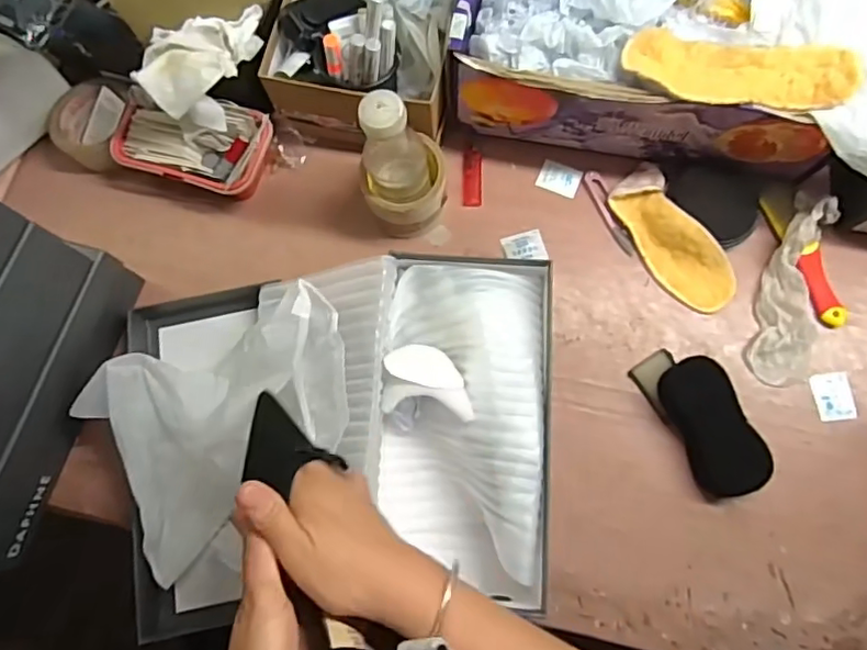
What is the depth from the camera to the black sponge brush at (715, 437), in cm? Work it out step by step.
Opposite edges: (680, 360), (748, 495)
Real size across the view ~ 14.6 cm
Size in the image = sqrt((748 - 680)**2 + (495 - 360)**2) = 151 px
Focal length ~ 630 px
Distance from the camera = focal length * real size / size in the image = 630 * 14.6 / 151 = 60.9 cm
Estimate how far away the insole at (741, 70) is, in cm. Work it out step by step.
Opposite edges: (619, 61), (860, 85)
Real size across the view ~ 22.1 cm
Size in the image = sqrt((860 - 619)**2 + (85 - 61)**2) = 242 px
Distance from the camera = focal length * real size / size in the image = 630 * 22.1 / 242 = 57.5 cm
